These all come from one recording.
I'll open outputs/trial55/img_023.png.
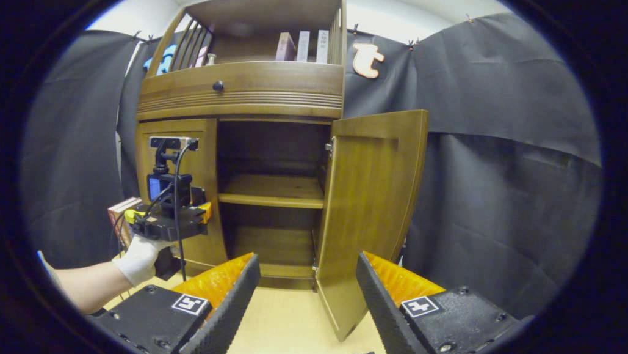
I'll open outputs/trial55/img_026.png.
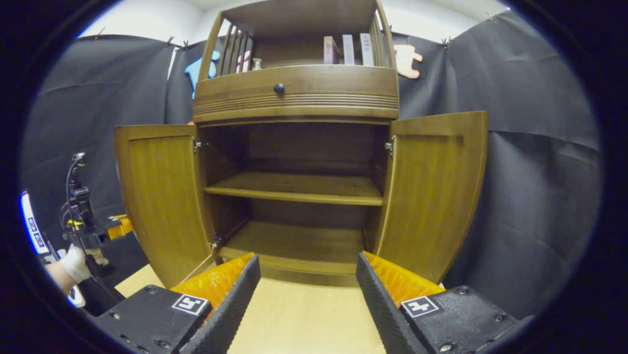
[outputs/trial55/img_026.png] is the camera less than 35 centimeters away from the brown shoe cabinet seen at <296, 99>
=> nope
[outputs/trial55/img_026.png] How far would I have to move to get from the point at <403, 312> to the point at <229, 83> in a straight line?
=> 59.2 centimeters
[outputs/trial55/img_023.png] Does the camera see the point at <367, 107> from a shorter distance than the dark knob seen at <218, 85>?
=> nope
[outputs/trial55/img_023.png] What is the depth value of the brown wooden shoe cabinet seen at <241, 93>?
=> 38.8 centimeters
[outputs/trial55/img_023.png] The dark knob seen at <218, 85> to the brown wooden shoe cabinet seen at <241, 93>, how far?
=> 6.5 centimeters
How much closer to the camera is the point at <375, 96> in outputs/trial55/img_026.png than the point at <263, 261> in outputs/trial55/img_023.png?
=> 22.0 centimeters
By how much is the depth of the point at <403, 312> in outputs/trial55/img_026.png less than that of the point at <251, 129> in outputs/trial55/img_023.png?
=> 70.4 centimeters
